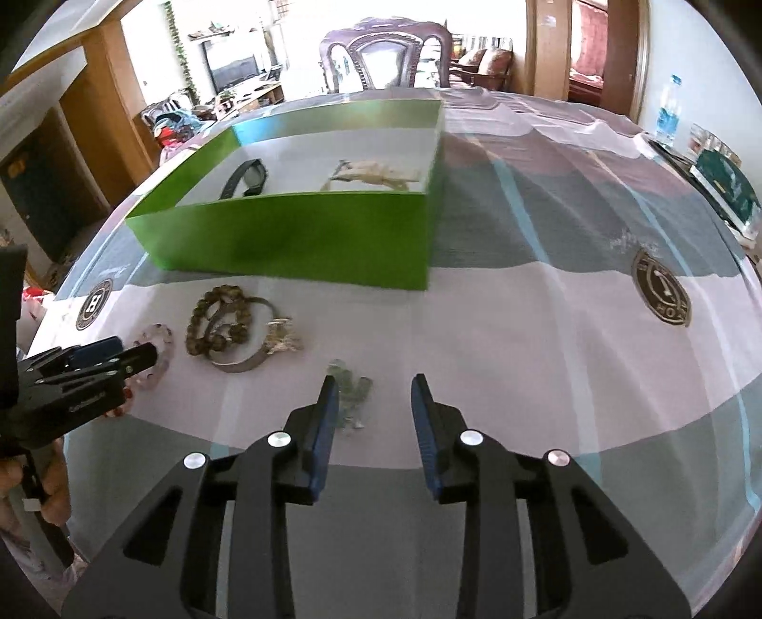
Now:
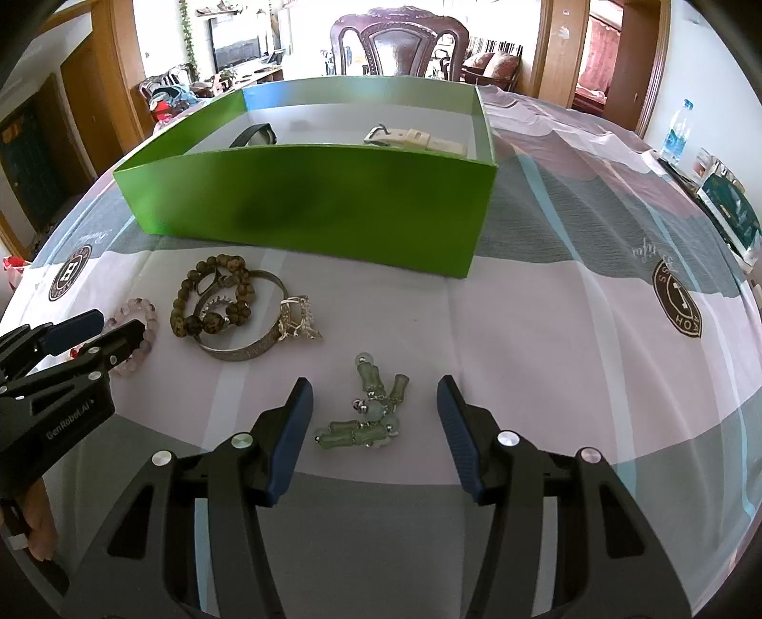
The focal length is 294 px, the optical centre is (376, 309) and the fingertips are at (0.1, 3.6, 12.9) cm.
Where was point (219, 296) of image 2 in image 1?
[223, 320]
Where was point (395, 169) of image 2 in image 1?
[352, 207]
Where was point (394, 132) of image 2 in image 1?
[355, 166]
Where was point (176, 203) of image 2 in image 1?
[181, 243]
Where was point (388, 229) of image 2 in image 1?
[352, 256]
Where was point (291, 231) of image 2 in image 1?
[279, 261]
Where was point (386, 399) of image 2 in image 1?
[351, 398]
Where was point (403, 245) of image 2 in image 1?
[367, 267]
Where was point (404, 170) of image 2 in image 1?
[359, 206]
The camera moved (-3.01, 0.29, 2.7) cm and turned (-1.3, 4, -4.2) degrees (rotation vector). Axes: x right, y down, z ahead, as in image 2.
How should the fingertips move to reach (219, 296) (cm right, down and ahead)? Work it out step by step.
Match in image 1: (223, 320)
Lens distortion: too large to triangulate
Estimated depth ≈ 15.4 cm
Right of the camera ≈ -9.2 cm
Down from the camera ≈ -0.7 cm
Offset = (right, down, depth) − fingertips = (-9.2, -0.7, 15.4) − (0.1, 3.6, 12.9) = (-9.3, -4.3, 2.5) cm
If I closed now, would that point be between the fingertips? no
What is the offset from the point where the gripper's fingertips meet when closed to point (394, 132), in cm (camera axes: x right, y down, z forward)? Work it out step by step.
Match in image 1: (355, 166)
Lens distortion: too large to triangulate
Estimated depth ≈ 15.4 cm
Right of the camera ≈ 1.1 cm
Down from the camera ≈ -10.7 cm
Offset = (right, down, depth) − fingertips = (1.1, -10.7, 15.4) − (0.1, 3.6, 12.9) = (1.0, -14.3, 2.5) cm
If I closed now, would that point be between the fingertips? no
